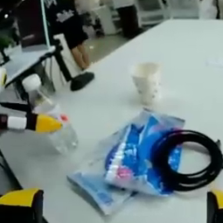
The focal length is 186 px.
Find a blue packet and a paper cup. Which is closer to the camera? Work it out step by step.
Blue packet: pixel (132, 161), depth ~ 28.9 cm
Paper cup: pixel (147, 82), depth ~ 39.6 cm
Depths: 28.9 < 39.6
Answer: blue packet
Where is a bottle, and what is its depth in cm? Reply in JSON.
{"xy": [66, 138], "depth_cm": 35.2}
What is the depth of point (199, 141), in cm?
28.6
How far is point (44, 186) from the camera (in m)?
0.318
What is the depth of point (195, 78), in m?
0.474
